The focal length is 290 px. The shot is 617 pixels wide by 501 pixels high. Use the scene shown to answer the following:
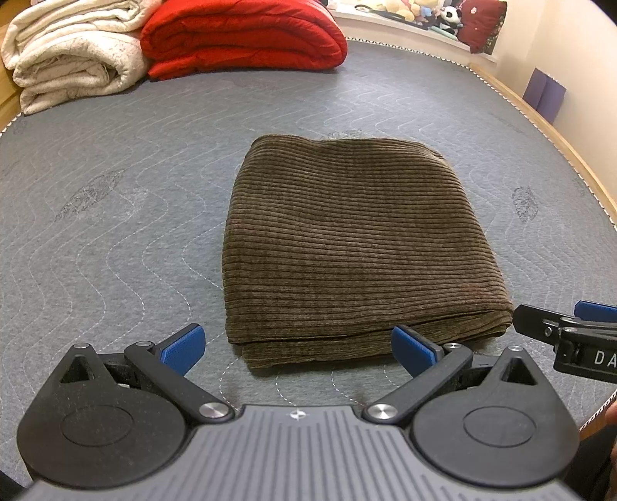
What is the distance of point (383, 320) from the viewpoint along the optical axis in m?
0.235

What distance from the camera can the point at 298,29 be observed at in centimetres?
59.0

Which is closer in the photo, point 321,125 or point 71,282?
point 71,282

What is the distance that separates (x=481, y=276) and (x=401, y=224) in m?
0.107

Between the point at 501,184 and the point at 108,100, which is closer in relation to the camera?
the point at 501,184

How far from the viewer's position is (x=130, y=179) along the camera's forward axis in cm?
37.6

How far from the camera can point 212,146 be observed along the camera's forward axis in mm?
437

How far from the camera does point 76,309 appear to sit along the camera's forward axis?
0.246m

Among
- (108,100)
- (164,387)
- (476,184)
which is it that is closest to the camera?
(164,387)

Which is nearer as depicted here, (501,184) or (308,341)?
(308,341)

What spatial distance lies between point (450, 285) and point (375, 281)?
8.1 cm

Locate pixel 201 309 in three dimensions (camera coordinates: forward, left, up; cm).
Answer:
(27.0, 10.1, -4.7)

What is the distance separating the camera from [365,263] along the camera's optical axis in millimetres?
262

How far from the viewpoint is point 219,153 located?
0.424 meters

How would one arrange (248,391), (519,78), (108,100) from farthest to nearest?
(519,78) → (108,100) → (248,391)

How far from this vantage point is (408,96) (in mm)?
673

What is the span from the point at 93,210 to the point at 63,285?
12.7cm

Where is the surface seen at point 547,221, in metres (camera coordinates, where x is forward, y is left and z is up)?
(0.419, -0.481, 0.081)

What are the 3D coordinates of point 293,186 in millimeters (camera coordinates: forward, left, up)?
(297, 12, 79)

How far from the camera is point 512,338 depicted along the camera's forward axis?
27.5 cm

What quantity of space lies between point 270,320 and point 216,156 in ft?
1.013

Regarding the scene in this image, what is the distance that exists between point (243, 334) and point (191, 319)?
7.2 centimetres

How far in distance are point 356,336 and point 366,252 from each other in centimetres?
8.1
